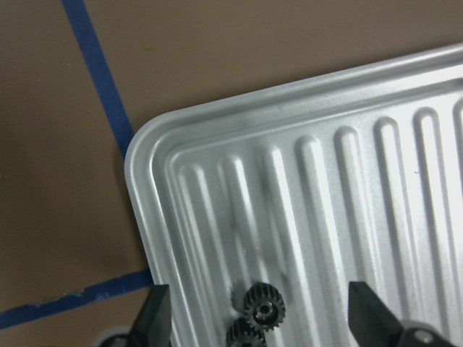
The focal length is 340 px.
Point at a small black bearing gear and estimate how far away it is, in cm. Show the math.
Position in the image: (264, 305)
Edge pixels: (244, 306), (284, 306)
Apparent size = 284 − 244 = 40 px
Real size ≈ 2.0 cm
Distance = focal length × real size / apparent size = 340 × 2.0 / 40 = 17.0 cm
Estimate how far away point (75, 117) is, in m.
0.169
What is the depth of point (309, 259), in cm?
17.8
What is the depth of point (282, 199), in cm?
17.3
